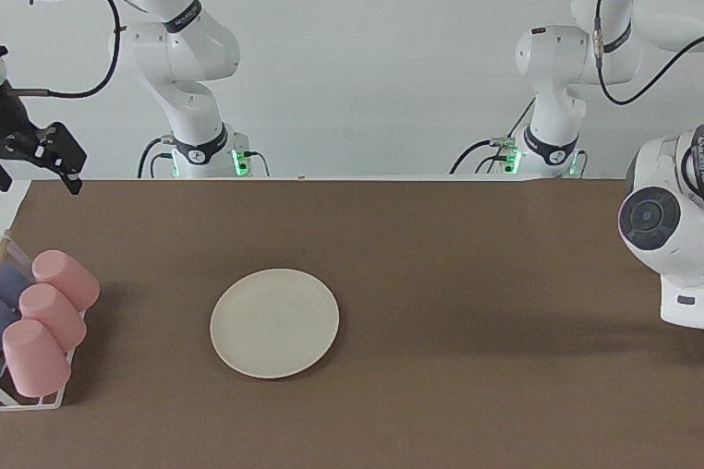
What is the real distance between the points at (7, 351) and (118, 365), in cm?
18.3
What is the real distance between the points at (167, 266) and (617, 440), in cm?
86.4
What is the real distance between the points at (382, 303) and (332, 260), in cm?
14.0
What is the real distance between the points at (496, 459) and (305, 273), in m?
0.473
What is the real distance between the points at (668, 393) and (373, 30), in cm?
124.3
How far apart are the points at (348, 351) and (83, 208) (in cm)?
65.5
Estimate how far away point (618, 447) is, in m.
0.901
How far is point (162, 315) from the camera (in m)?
1.033
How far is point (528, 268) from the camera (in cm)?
111.4
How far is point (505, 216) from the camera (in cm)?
120.0
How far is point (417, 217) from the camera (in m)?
1.189
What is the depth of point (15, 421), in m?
0.909
